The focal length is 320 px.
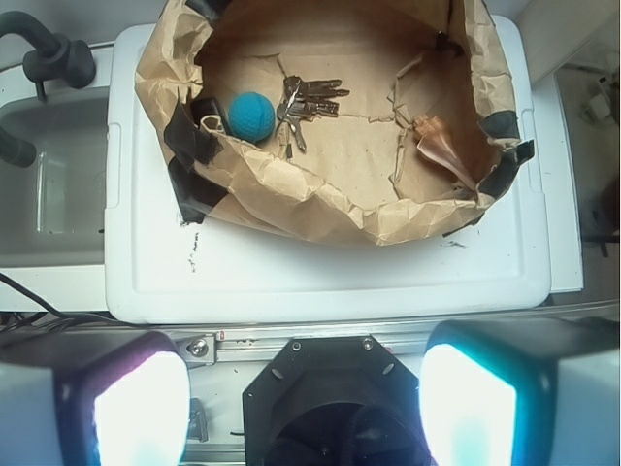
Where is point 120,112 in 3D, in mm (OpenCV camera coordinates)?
(-176, -127, 313)

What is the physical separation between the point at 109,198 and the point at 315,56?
24.5 cm

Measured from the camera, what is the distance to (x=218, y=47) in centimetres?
30.3

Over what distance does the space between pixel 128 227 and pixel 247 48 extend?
8.23 inches

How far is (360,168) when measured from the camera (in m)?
0.298

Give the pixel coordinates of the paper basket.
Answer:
(290, 199)

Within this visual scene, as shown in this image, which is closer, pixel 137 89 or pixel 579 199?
pixel 137 89

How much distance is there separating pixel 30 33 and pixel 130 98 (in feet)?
0.339

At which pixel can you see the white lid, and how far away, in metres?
(319,268), 0.295 metres

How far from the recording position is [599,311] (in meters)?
0.279

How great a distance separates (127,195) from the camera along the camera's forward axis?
1.003ft

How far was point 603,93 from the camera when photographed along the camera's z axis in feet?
0.964

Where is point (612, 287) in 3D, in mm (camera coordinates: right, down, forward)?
(311, 49, 280)

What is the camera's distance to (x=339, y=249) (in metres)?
0.295

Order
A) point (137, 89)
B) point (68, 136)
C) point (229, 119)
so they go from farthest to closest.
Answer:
1. point (68, 136)
2. point (229, 119)
3. point (137, 89)

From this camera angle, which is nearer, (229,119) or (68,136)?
(229,119)

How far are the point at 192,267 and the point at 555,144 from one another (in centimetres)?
37.2

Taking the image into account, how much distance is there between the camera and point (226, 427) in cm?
28.8

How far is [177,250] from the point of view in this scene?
301mm
